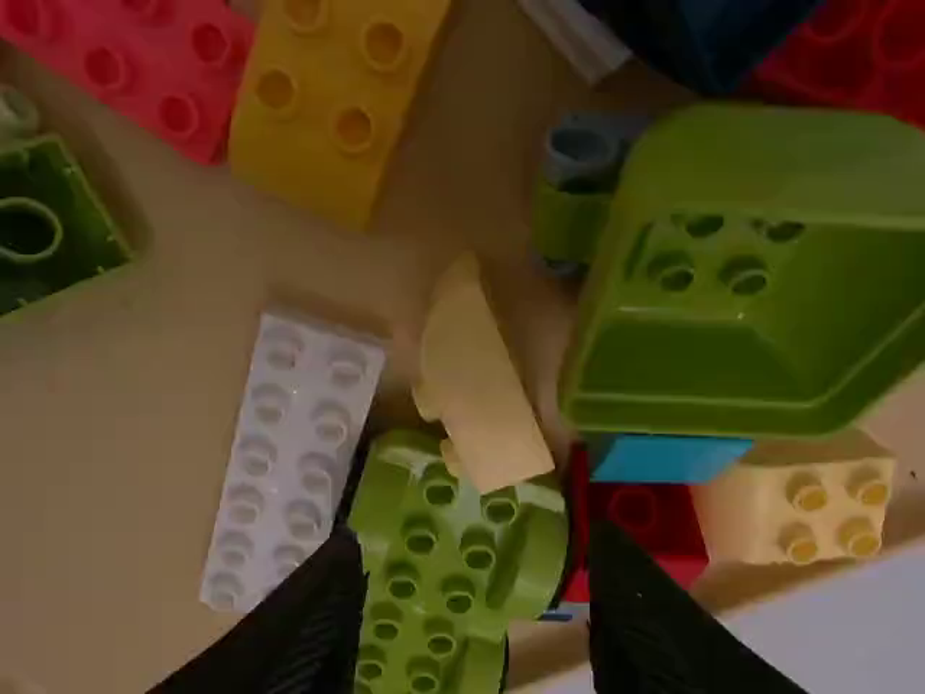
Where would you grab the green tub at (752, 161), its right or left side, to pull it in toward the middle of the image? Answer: Left.
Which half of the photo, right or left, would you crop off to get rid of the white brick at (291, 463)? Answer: Left.
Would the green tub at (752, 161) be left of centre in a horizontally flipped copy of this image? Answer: Yes.
